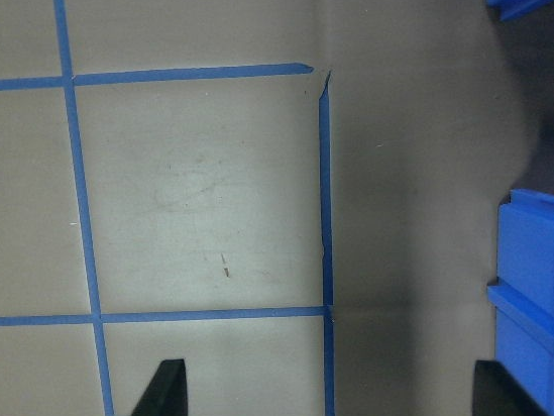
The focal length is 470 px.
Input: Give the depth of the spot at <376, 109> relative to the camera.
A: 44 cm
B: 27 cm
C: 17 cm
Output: A: 44 cm
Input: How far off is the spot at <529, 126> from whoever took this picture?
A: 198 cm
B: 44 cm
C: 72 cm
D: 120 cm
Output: B: 44 cm
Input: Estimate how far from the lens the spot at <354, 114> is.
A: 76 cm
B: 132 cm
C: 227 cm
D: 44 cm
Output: D: 44 cm
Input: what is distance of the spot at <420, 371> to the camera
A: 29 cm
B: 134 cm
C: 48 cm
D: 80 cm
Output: C: 48 cm
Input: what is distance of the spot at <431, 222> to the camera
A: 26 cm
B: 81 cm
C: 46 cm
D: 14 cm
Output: C: 46 cm
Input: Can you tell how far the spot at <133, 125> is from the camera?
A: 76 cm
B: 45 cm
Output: B: 45 cm
